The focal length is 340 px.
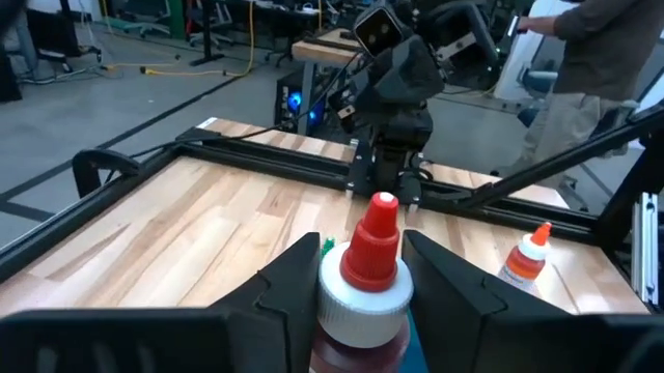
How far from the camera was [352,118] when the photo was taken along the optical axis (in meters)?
0.412

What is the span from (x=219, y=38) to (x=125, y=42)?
1.158 meters

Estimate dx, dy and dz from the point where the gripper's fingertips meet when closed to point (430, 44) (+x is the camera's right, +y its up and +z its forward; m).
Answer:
(0.084, 0.162, 0.219)

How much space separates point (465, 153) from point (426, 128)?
2562 mm

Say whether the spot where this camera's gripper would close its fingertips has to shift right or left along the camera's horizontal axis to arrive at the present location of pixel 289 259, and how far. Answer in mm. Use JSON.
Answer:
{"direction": "left", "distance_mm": 21}

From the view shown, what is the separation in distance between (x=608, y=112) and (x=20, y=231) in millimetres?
3016

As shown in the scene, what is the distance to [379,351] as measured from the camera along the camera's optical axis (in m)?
0.094

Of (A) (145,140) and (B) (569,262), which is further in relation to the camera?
(A) (145,140)

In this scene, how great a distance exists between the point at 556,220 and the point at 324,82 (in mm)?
2167

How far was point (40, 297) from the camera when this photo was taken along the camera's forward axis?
325 mm

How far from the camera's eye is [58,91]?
110.66 inches

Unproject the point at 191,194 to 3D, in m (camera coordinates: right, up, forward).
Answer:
(-0.215, -0.007, 0.505)

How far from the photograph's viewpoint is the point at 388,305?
0.283 ft

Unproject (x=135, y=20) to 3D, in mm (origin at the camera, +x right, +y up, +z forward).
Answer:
(-2775, 2367, 4641)

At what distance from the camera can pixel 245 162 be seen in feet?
1.909

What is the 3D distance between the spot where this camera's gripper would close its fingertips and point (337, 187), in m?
0.464

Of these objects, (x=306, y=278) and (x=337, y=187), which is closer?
(x=306, y=278)

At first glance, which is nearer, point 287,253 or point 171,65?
point 287,253

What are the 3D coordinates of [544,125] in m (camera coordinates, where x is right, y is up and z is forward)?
(1.225, 0.372, 1.944)

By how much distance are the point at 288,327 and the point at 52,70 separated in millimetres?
4126

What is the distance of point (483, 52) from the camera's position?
302 millimetres

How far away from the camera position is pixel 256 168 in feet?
1.924

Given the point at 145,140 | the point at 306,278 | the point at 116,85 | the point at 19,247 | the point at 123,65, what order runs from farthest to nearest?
the point at 123,65 > the point at 116,85 > the point at 145,140 > the point at 19,247 > the point at 306,278

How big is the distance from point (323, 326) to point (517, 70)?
15.851 ft

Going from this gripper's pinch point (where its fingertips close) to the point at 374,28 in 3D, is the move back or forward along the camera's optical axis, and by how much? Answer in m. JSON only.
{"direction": "forward", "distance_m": 0.248}

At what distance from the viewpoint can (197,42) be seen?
462.9 centimetres

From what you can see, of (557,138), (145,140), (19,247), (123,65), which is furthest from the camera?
(123,65)
